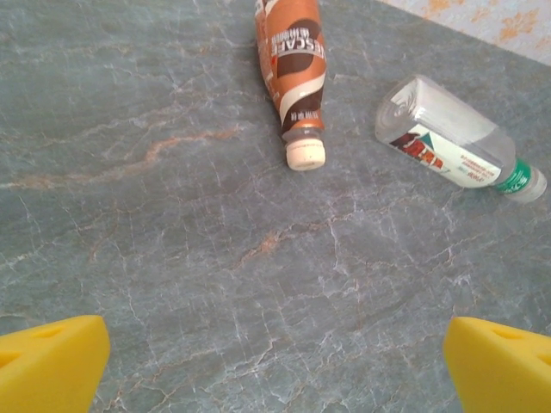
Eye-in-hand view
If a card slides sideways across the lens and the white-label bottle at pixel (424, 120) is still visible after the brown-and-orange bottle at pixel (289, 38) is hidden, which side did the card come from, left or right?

Left

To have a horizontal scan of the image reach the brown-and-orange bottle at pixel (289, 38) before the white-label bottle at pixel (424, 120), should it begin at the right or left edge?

Left

